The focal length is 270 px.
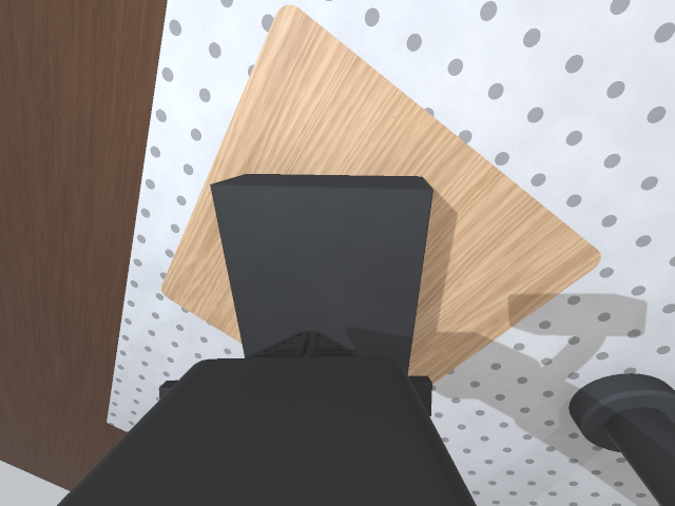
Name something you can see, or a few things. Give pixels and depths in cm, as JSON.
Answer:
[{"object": "box", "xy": [325, 257], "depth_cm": 19.5}]

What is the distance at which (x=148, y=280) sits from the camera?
308 mm

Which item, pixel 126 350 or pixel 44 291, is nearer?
pixel 126 350

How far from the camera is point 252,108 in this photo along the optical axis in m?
0.21

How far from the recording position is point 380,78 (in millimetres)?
192

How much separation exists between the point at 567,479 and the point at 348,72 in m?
0.52

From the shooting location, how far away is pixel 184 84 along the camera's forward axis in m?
0.22

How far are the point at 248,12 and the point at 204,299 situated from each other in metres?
0.27

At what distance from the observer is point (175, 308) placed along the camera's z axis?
0.32 meters

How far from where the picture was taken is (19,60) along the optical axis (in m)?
1.10

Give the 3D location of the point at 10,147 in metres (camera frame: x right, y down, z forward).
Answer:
(-1.564, -0.506, 1.275)

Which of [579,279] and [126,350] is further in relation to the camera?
[126,350]

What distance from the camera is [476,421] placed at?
1.039ft

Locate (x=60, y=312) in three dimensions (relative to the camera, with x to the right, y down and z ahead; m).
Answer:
(-1.778, 0.383, 1.715)

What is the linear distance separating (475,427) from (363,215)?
313mm

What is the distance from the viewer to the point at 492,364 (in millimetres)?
279

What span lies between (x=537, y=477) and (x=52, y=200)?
2070 millimetres
